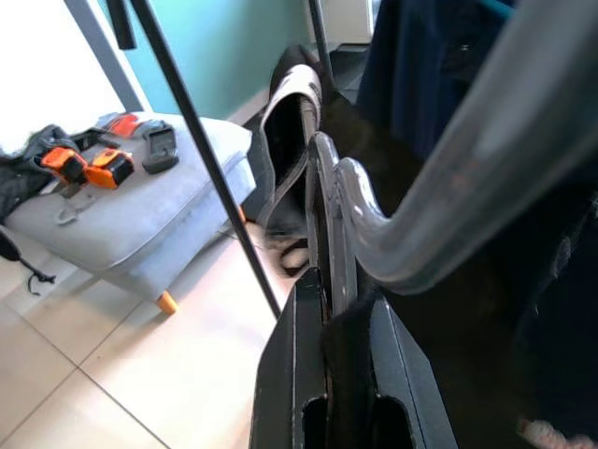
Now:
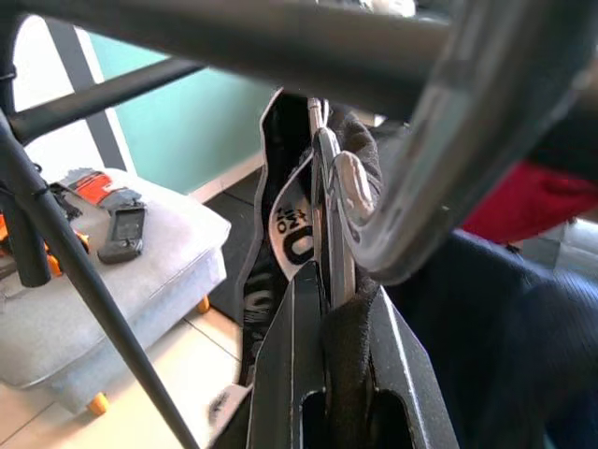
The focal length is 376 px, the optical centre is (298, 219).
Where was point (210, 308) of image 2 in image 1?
[247, 221]
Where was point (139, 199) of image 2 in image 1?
[166, 122]
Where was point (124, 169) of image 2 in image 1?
[142, 110]
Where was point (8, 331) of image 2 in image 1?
[87, 230]
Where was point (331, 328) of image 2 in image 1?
on the gripper
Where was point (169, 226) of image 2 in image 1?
hidden
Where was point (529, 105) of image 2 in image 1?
on the gripper
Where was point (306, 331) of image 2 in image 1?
on the gripper
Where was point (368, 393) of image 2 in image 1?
on the gripper
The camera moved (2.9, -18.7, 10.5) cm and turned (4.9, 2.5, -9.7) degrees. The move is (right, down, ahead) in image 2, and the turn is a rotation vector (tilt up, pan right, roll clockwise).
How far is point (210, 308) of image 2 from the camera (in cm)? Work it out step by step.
In image 1: (247, 221)
Lens distortion: small
Without the rotation = (247, 221) rotated by (-4.9, -2.5, 9.7) degrees = (228, 243)
Disparity in y = 243 - 308 = -65 px
Pixels from centre = 243 - 219 = 24 px
Depth = (focal length * move down - pixels from centre * move ahead) / disparity = (376 * (-18.7) - 24 * 10.5) / (-65) = (-7031.2 - 252) / (-65) = -7283.2 / (-65) = 112.0 cm
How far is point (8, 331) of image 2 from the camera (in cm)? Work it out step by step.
In image 1: (87, 230)
Lens distortion: small
Without the rotation = (87, 230) rotated by (-4.9, -2.5, 9.7) degrees = (63, 225)
Disparity in y = 225 - 331 = -106 px
Pixels from centre = 225 - 219 = 6 px
Depth = (focal length * move down - pixels from centre * move ahead) / disparity = (376 * (-18.7) - 6 * 10.5) / (-106) = (-7031.2 - 63) / (-106) = -7094.2 / (-106) = 66.9 cm
